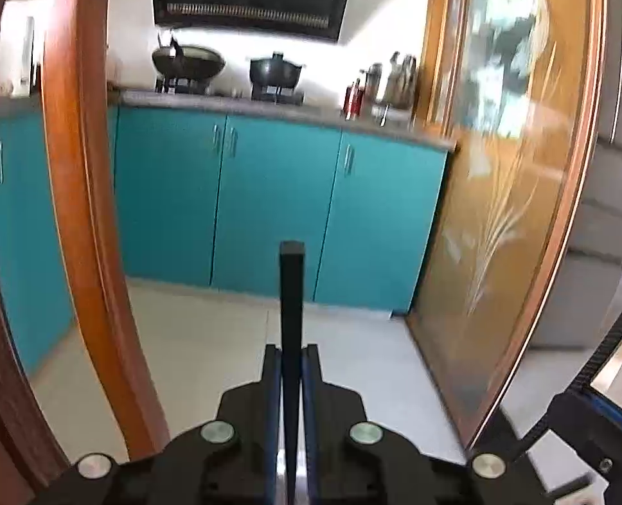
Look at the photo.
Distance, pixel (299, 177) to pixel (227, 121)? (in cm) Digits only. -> 33
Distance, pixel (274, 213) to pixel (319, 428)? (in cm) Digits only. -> 141
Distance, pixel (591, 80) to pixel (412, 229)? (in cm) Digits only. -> 94
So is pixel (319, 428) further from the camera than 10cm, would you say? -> No.
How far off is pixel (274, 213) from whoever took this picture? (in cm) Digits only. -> 147
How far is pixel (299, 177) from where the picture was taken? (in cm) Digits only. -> 143
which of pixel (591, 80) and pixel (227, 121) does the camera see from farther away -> pixel (227, 121)
